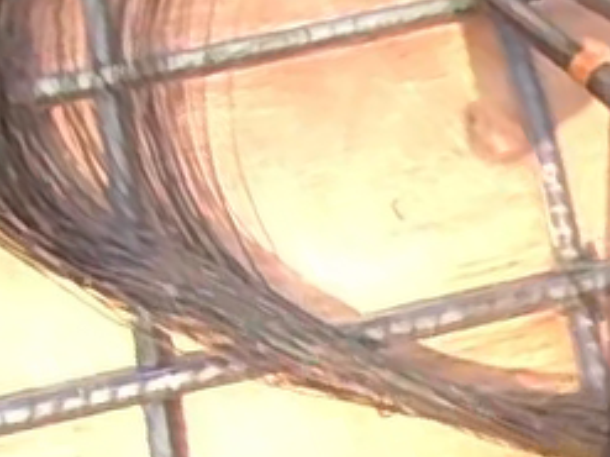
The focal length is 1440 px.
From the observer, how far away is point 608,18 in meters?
0.608

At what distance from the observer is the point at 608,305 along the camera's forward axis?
544mm

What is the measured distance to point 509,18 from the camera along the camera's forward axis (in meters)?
0.602

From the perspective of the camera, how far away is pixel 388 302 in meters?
0.580

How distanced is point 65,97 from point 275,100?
0.293 ft

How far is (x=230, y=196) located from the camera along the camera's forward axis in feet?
1.966

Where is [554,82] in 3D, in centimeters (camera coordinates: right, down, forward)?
(10.7, -6.2, 60.9)

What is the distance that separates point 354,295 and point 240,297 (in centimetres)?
7.0

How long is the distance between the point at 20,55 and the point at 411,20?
0.168m

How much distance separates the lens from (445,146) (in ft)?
1.990

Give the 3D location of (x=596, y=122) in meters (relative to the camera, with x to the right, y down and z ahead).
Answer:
(0.125, -0.045, 0.608)

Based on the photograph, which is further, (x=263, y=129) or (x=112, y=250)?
(x=263, y=129)

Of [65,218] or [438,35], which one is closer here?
[65,218]

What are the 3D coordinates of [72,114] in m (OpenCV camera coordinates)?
(-0.099, -0.049, 0.621)

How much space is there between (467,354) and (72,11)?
0.788 ft

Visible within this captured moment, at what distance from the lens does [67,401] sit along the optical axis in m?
0.531

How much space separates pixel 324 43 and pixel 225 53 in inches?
1.75

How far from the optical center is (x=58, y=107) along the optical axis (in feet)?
2.030

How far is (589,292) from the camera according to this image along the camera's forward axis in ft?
1.782

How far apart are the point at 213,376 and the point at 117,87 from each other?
0.470ft

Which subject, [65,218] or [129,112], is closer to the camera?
[65,218]
